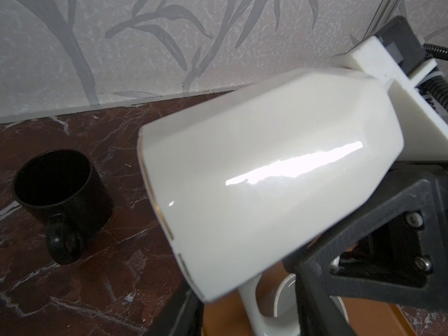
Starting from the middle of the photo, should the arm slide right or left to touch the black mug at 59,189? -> left
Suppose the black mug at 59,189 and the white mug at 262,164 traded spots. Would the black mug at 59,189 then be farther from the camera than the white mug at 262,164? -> no
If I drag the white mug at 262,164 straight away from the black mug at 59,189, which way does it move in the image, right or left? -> right
